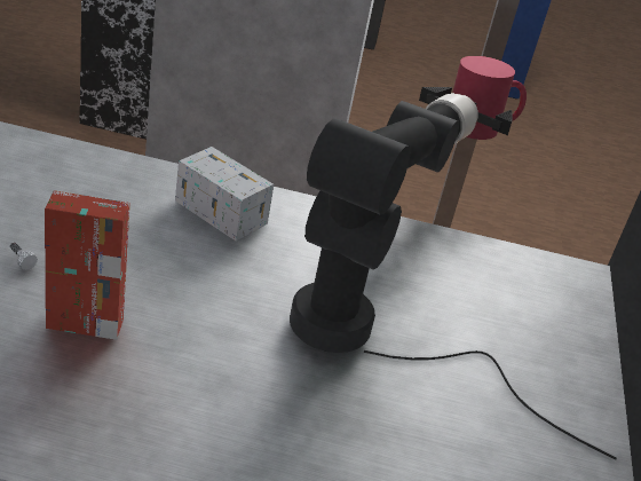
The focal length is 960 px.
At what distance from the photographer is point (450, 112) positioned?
4.748 feet

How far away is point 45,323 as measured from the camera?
114.6 cm

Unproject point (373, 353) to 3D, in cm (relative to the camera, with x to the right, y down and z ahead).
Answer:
(6.6, 14.1, 120.1)

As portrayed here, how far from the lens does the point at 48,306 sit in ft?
3.665

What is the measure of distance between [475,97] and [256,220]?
1.422ft

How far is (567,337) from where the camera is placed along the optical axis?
1.295m

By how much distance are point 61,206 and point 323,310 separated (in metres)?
0.345

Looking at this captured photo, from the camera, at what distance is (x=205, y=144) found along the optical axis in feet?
8.822

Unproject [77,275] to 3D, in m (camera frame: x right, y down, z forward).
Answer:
(-0.280, 0.040, 1.088)

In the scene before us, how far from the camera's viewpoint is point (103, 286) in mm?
1096

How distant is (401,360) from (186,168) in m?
0.413

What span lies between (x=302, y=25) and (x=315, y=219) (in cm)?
142.9

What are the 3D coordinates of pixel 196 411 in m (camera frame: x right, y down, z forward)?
(-0.140, 0.194, 1.074)

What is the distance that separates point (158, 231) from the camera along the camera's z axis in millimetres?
1331

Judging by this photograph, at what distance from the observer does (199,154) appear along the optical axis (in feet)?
4.524

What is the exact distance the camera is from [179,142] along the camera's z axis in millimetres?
2700

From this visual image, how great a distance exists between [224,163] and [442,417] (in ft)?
1.594

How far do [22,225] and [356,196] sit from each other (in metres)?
0.518
